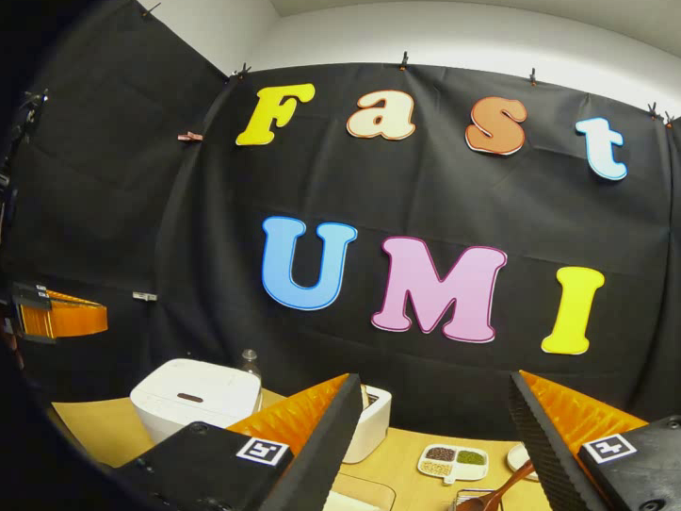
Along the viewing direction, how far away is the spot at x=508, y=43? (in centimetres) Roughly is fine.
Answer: 93
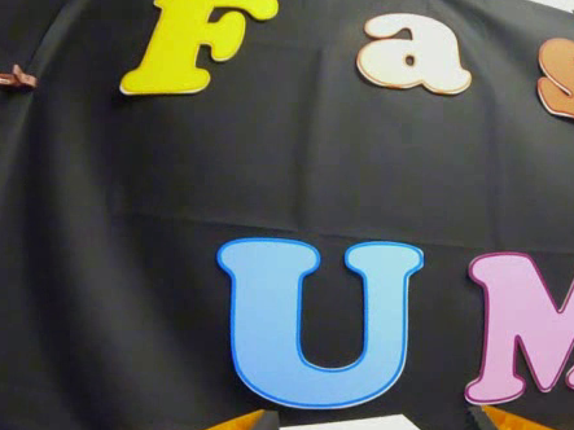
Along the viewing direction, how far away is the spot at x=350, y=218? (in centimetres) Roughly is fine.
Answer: 66
